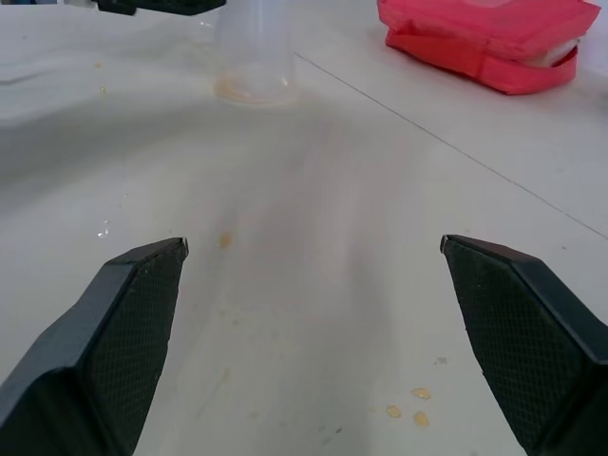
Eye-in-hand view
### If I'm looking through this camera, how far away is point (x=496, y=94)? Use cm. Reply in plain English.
Looks like 41.7 centimeters.

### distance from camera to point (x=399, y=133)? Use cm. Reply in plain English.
About 32.6 centimeters from the camera.

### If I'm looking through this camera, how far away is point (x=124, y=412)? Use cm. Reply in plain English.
Looks like 6.6 centimeters.

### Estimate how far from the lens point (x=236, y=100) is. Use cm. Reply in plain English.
It's roughly 33.8 centimeters from the lens.

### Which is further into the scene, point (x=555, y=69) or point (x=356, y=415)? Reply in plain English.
Point (x=555, y=69) is more distant.

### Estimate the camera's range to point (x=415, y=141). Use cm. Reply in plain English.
The camera is 31.9 centimeters from point (x=415, y=141).

